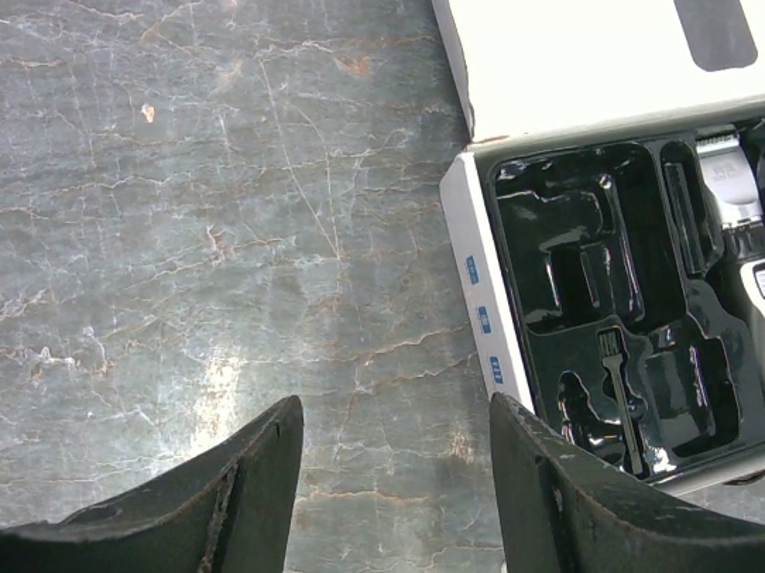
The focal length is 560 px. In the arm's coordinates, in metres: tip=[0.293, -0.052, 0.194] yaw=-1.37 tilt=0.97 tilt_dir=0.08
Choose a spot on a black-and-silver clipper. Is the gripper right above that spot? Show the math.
Black-and-silver clipper: at (753, 290)
Spot straight below the gripper: (344, 397)
Offset right in the picture ≈ 0.236 m
Offset up in the picture ≈ 0.062 m
Picture right, in the arm's axes = (cos(yaw), sin(yaw)) = (cos(-1.37), sin(-1.37)) = (0.199, -0.980)
Picture up, in the arm's axes = (-sin(yaw), cos(yaw)) = (0.980, 0.199)
Move = offset right × picture right + offset up × picture up = 0.236 × (0.199, -0.980) + 0.062 × (0.980, 0.199) = (0.108, -0.219) m
New position = tip + move = (0.293, -0.052) + (0.108, -0.219) = (0.401, -0.271) m
Distance to move = √(0.108² + (-0.219)²) = 0.244 m
Lined up (within 0.02 m)? 0.244 ≥ 0.02, so no
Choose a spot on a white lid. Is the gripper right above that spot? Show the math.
White lid: at (542, 69)
Spot straight below the gripper: (344, 397)
Offset right in the picture ≈ 0.099 m
Offset up in the picture ≈ 0.176 m
Picture right, in the arm's axes = (cos(yaw), sin(yaw)) = (cos(-1.37), sin(-1.37)) = (0.199, -0.980)
Picture up, in the arm's axes = (-sin(yaw), cos(yaw)) = (0.980, 0.199)
Move = offset right × picture right + offset up × picture up = 0.099 × (0.199, -0.980) + 0.176 × (0.980, 0.199) = (0.192, -0.062) m
New position = tip + move = (0.293, -0.052) + (0.192, -0.062) = (0.485, -0.114) m
Distance to move = √(0.192² + (-0.062)²) = 0.202 m
Lined up (within 0.02 m)? 0.202 ≥ 0.02, so no
